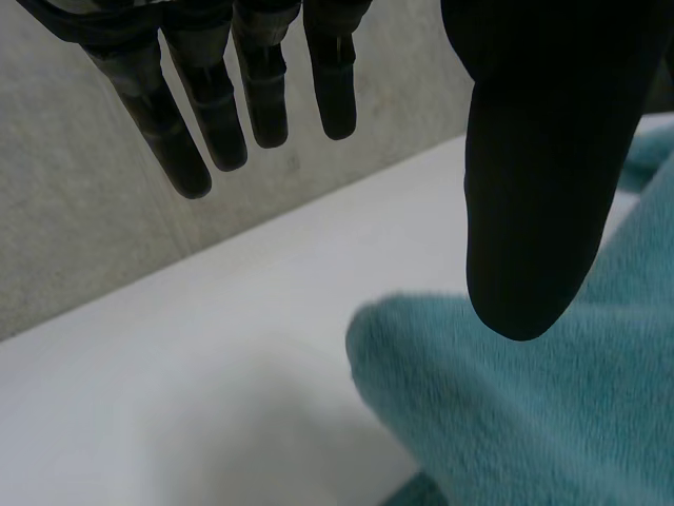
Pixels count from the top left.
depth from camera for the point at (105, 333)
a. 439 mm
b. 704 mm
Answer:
a
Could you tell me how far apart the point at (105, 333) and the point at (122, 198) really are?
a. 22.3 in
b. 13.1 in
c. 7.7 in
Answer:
c
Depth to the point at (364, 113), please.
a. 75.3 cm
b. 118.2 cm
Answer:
a
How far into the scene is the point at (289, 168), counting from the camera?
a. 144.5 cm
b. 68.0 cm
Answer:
b
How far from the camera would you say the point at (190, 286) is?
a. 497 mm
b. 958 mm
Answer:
a
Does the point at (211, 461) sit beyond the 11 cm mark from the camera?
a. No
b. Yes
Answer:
b
